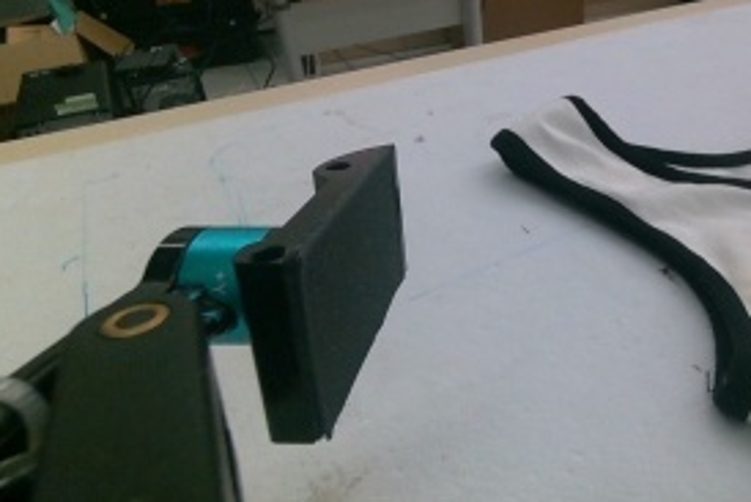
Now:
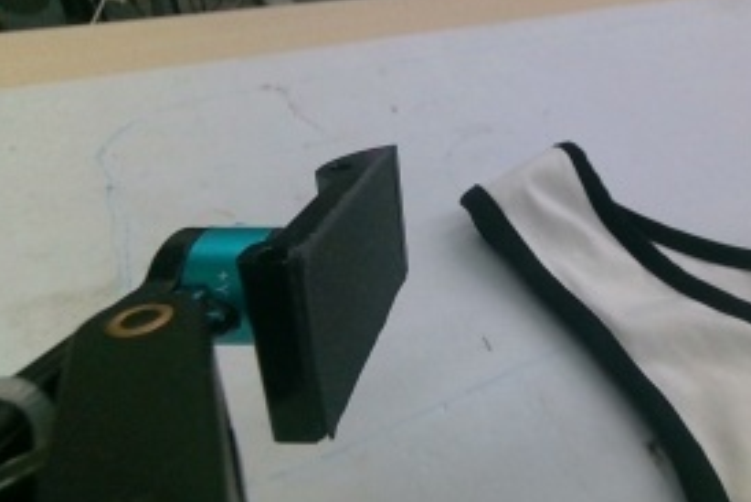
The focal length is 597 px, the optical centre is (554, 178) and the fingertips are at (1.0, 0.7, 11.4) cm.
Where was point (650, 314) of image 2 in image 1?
[653, 190]
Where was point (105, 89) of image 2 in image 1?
[206, 131]
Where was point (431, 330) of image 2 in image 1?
[480, 226]
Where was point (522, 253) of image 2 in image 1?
[543, 169]
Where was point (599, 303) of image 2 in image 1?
[610, 189]
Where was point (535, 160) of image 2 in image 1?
[545, 106]
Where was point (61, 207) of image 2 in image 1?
[190, 192]
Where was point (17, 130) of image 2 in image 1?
[149, 156]
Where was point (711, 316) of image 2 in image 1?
[701, 186]
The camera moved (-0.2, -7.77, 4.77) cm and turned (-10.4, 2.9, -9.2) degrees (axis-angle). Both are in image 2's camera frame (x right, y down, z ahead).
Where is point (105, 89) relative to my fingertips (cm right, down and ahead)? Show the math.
In image 1: (206, 131)
Lens distortion: small
Without the rotation = (206, 131) rotated by (10.4, -2.9, 9.2) degrees = (171, -47)
Shift in y = -47 - 89 = -136 px
Pixels from centre = -47 - 178 = -225 px
Depth = (focal length * move down - pixels from centre * move ahead) / shift = (597 * (-7.77) - (-225) * 4.77) / (-136) = (-4638.69 - (-1073.25)) / (-136) = -3565.44 / (-136) = 26.2 cm
Right of the camera ≈ -19.9 cm
Down from the camera ≈ -4.0 cm
Offset = (right, down, depth) - fingertips = (-19.9, -4.0, 26.2) - (1.0, 0.7, 11.4) = (-20.9, -4.7, 14.8) cm
Between the fingers? no
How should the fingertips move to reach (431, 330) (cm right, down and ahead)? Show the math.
In image 1: (480, 226)
Lens distortion: small
Without the rotation = (480, 226) rotated by (10.4, -2.9, 9.2) degrees = (451, 103)
Shift in y = 103 - 330 = -227 px
Pixels from centre = 103 - 178 = -75 px
Depth = (focal length * move down - pixels from centre * move ahead) / shift = (597 * (-7.77) - (-75) * 4.77) / (-227) = (-4638.69 - (-357.75)) / (-227) = -4280.94 / (-227) = 18.9 cm
Right of the camera = (x - centre x) * depth / focal length = (431 - 554) * 18.9 / 597 = -3.9 cm
Down from the camera = (y - centre y) * depth / focal length = (330 - 178) * 18.9 / 597 = 4.8 cm
Offset = (right, down, depth) - fingertips = (-3.9, 4.8, 18.9) - (1.0, 0.7, 11.4) = (-4.9, 4.1, 7.5) cm
Between the fingers? no
